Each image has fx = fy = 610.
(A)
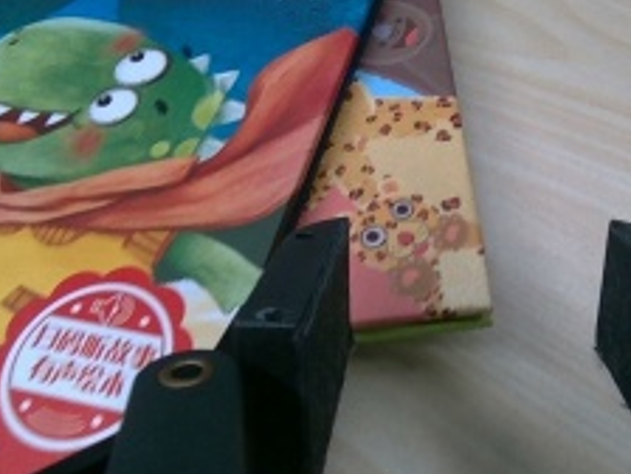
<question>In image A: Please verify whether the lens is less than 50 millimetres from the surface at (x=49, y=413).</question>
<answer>No.</answer>
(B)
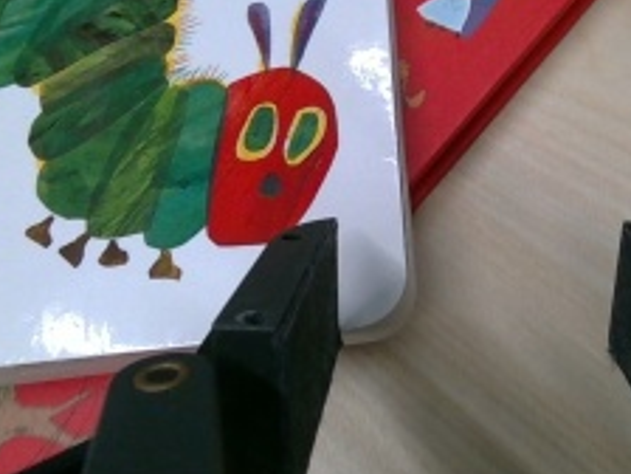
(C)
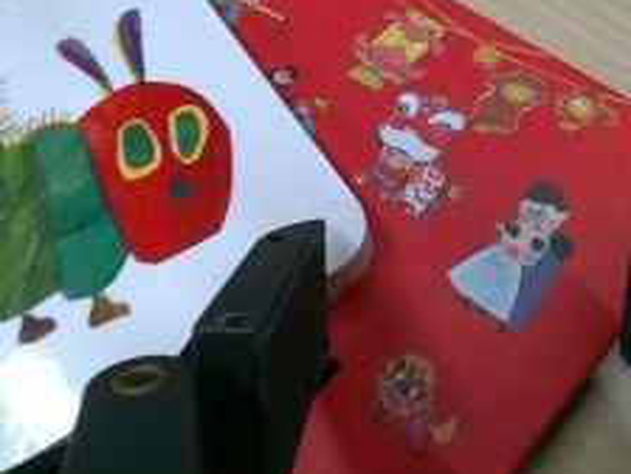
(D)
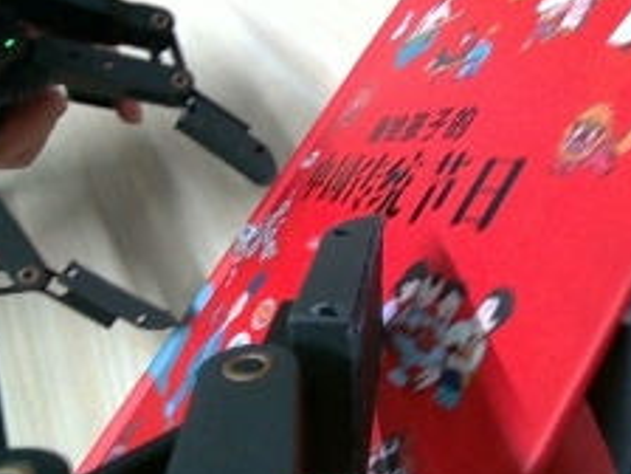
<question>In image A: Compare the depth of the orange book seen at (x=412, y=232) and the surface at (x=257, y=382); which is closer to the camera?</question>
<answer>Of the orange book seen at (x=412, y=232) and the surface at (x=257, y=382), the one in front from the camera's view is the surface at (x=257, y=382).</answer>
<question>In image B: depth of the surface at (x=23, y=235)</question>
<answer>The camera is separated from the surface at (x=23, y=235) by 135 millimetres.</answer>
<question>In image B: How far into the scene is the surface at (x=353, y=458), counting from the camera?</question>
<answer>Relative to the camera, the surface at (x=353, y=458) sits at a depth of 117 millimetres.</answer>
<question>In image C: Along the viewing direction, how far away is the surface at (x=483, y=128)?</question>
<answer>The picture puts the surface at (x=483, y=128) at a depth of 126 millimetres.</answer>
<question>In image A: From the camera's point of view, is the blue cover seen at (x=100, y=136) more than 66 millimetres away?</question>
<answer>Yes.</answer>
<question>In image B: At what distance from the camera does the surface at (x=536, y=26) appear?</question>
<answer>The picture puts the surface at (x=536, y=26) at a depth of 137 millimetres.</answer>
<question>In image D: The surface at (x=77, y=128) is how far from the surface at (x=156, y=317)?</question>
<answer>Measured point to point, the surface at (x=156, y=317) and the surface at (x=77, y=128) are 187 millimetres apart.</answer>
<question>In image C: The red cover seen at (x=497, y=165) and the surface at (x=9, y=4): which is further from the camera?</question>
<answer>Between the red cover seen at (x=497, y=165) and the surface at (x=9, y=4), the object deeper in the scene is the surface at (x=9, y=4).</answer>
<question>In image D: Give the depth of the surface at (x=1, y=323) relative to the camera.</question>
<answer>The camera depth at the surface at (x=1, y=323) is 308 millimetres.</answer>
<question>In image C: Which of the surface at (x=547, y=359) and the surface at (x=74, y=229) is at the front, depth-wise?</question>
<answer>Of the two, the surface at (x=547, y=359) and the surface at (x=74, y=229), the one nearest the camera is the surface at (x=547, y=359).</answer>
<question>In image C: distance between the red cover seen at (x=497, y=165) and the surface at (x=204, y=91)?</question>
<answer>The vector from the red cover seen at (x=497, y=165) to the surface at (x=204, y=91) has a length of 65 millimetres.</answer>
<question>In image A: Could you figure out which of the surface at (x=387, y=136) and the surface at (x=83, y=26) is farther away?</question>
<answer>Out of the surface at (x=387, y=136) and the surface at (x=83, y=26), the one further from the camera is the surface at (x=83, y=26).</answer>
